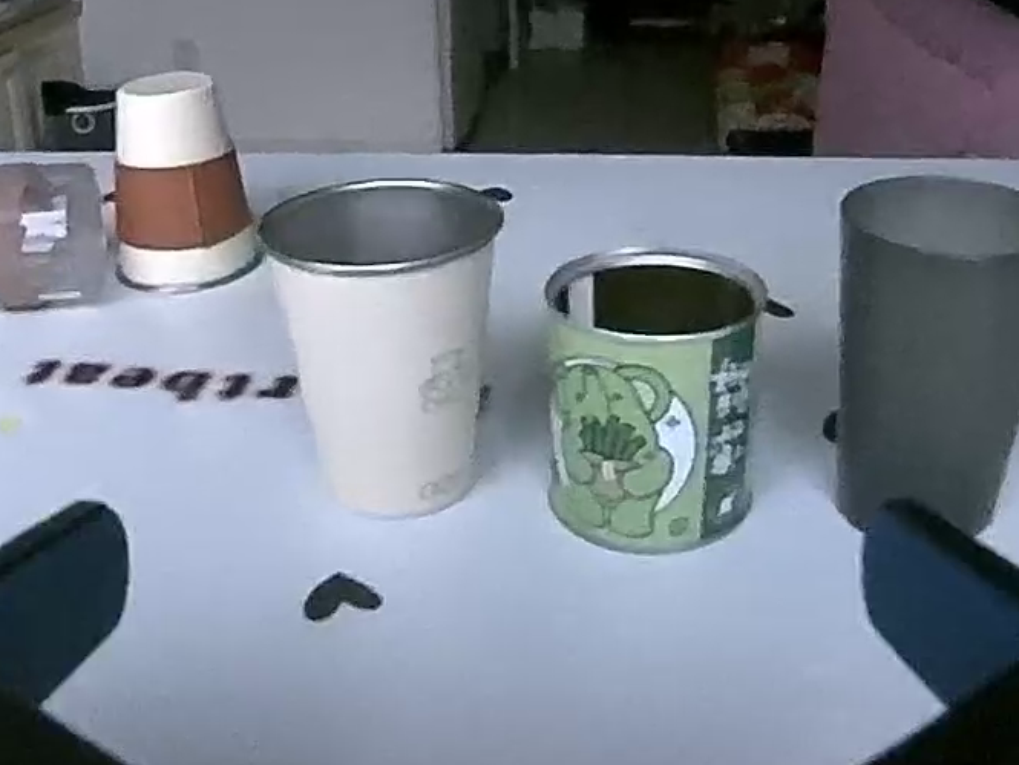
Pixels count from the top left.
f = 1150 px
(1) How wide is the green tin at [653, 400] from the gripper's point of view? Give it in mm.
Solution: The real-world width of the green tin at [653, 400] is close to 65 mm.
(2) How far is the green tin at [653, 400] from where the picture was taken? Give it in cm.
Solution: Relative to the camera, the green tin at [653, 400] sits at a depth of 34.1 cm.
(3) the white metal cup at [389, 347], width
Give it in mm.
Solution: The real-world width of the white metal cup at [389, 347] is close to 63 mm.
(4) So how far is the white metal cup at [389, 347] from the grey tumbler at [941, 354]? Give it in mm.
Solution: As the crow flies, the white metal cup at [389, 347] to the grey tumbler at [941, 354] is 169 mm.
